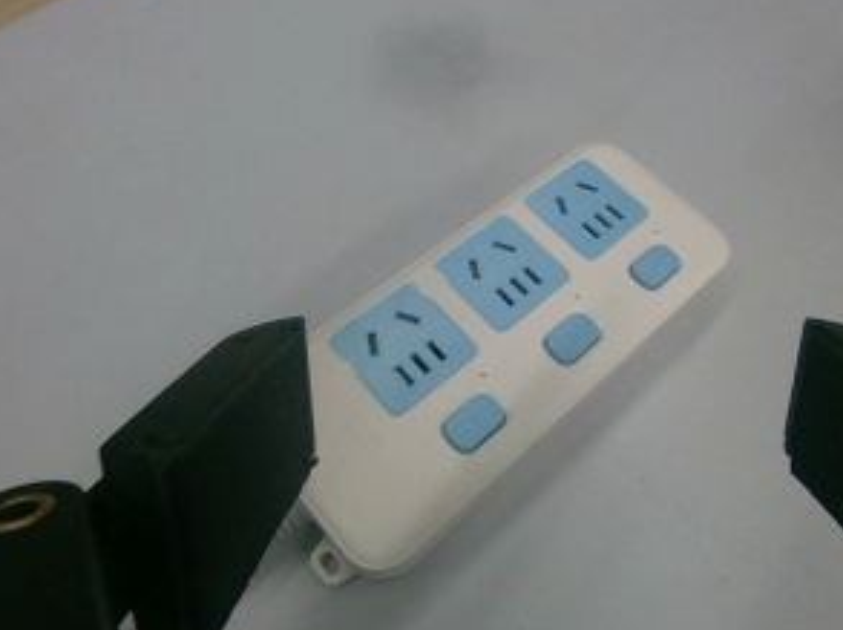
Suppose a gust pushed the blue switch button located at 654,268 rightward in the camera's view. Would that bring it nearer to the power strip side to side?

no

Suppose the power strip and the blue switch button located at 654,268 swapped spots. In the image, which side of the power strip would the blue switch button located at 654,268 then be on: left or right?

left

